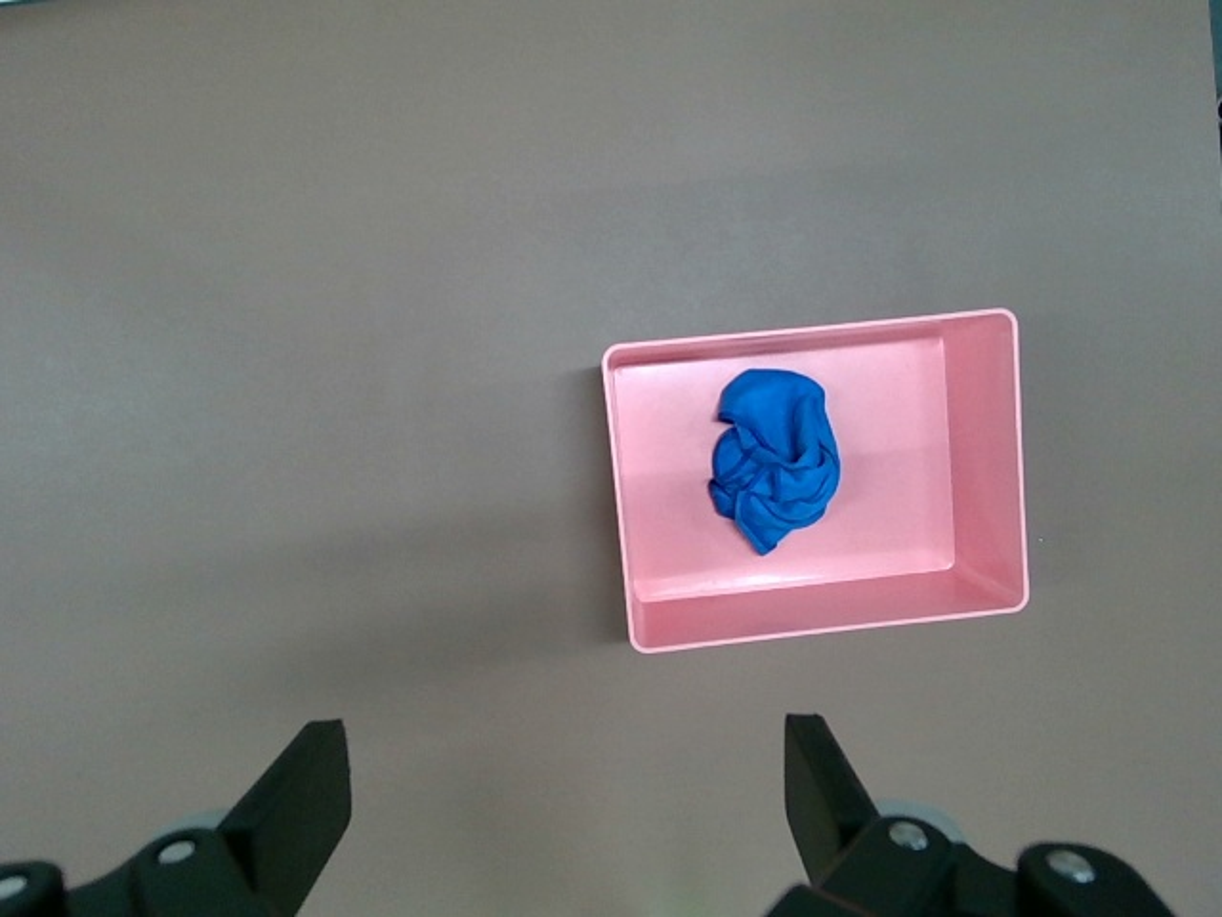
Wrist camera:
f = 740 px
Question: Where, left or right, would the pink bin at column 919, row 539 be in a left-right mirrored copy of the picture?
Answer: left

Question: Suppose the pink bin at column 919, row 539 moved straight down the image without any sideways drift. Would it end up in the left half of the frame?
Answer: no

